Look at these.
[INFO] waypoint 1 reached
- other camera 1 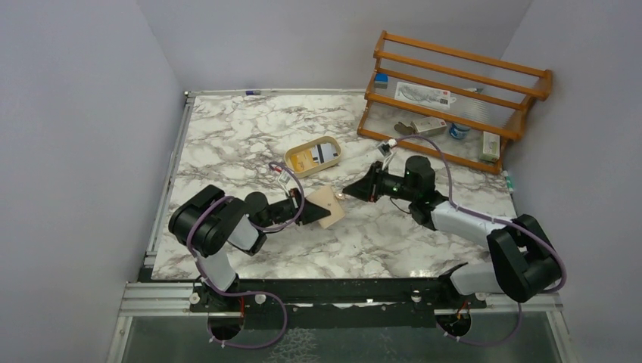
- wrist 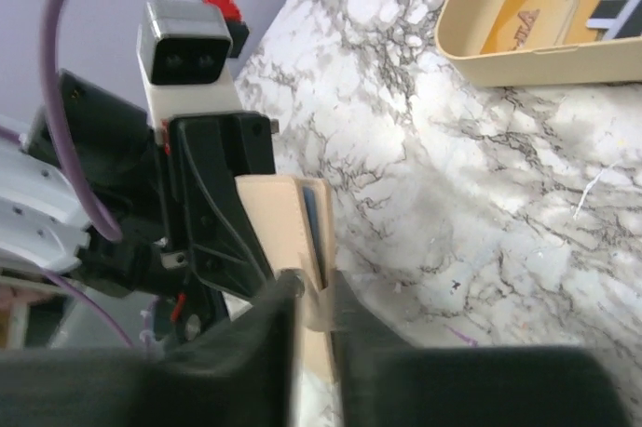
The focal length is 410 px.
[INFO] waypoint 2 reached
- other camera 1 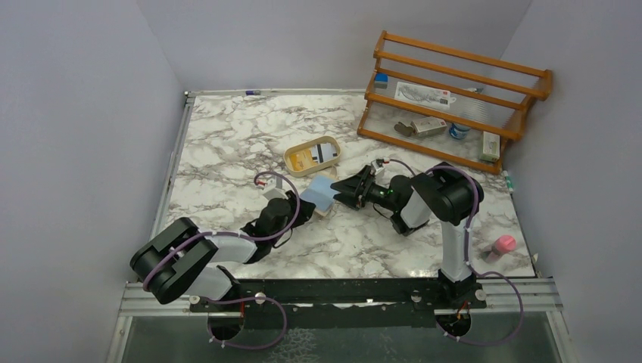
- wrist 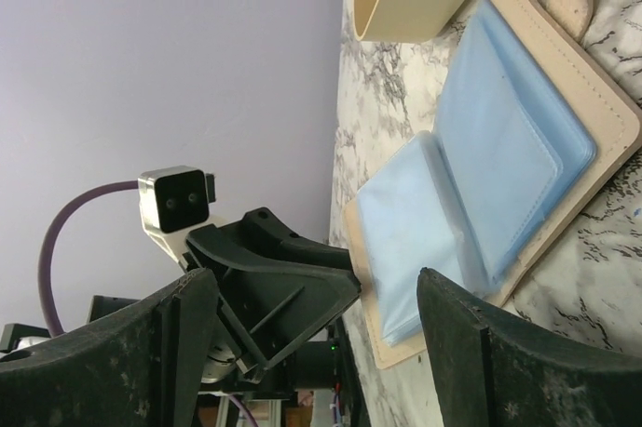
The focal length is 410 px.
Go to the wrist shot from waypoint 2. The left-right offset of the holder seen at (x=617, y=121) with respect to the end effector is 7.7 centimeters to the right.
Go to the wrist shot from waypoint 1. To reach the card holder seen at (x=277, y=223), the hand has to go left.
